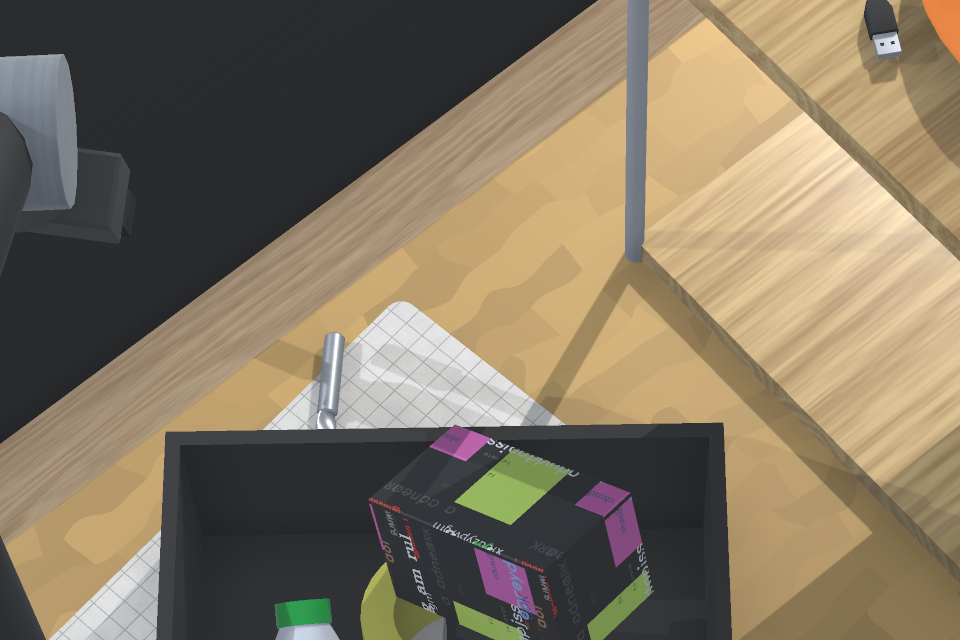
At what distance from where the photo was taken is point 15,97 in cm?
160.4

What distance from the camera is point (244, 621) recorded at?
1.96 meters

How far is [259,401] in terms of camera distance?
2.02m

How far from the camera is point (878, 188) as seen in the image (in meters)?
2.06

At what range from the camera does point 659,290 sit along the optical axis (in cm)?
205.0

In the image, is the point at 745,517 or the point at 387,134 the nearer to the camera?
the point at 745,517

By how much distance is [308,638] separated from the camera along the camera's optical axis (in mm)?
1874

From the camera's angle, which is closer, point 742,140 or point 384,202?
point 742,140

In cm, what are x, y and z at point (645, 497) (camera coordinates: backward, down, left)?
(-193.7, 9.8, -9.2)

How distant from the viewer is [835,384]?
2.00 metres

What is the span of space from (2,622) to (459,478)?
34.3 centimetres

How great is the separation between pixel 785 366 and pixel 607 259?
13.1 centimetres

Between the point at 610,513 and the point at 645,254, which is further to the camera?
the point at 645,254

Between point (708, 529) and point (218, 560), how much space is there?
283 mm

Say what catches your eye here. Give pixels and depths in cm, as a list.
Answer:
- USB stick (882,28): 172.7 cm

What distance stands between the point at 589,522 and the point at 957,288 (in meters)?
0.36

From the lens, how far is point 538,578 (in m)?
1.75

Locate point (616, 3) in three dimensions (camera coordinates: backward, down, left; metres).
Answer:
(-2.869, -0.260, -0.112)
